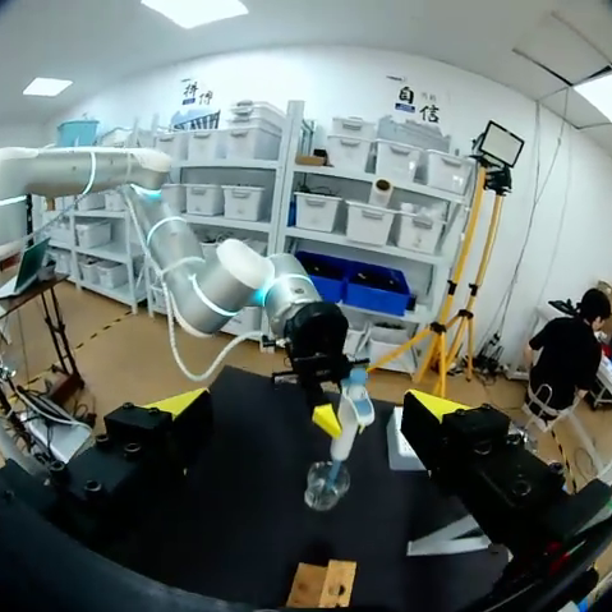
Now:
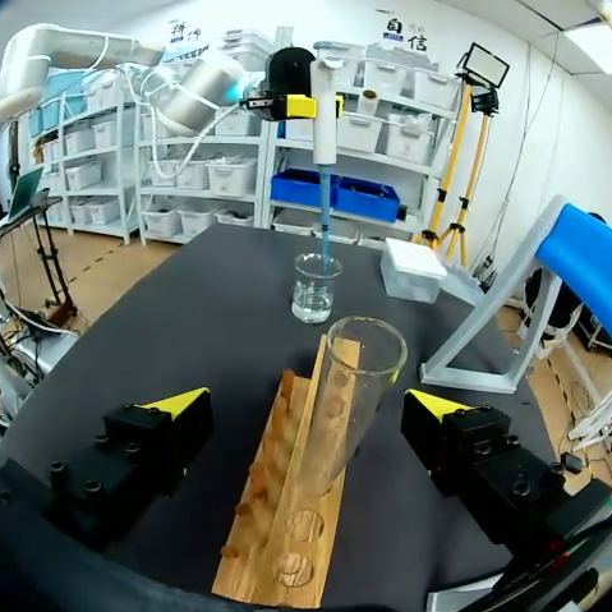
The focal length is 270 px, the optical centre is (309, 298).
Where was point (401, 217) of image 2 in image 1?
[411, 308]
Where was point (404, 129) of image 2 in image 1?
[416, 220]
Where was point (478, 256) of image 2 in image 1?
[485, 334]
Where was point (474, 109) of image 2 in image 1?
[487, 187]
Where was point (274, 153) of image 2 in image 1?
[283, 242]
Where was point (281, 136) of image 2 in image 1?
[292, 223]
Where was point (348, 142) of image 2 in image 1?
[359, 235]
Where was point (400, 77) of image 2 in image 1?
[413, 160]
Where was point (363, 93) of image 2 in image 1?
[376, 183]
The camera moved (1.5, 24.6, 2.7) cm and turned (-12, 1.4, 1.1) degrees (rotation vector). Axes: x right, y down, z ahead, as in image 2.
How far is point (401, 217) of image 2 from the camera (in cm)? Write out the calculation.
Same point in image 1: (411, 308)
Lens distortion: too large to triangulate
Depth ≈ 176.2 cm
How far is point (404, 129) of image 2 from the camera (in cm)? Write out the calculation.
Same point in image 1: (416, 220)
Lens distortion: too large to triangulate
Depth ≈ 132.4 cm
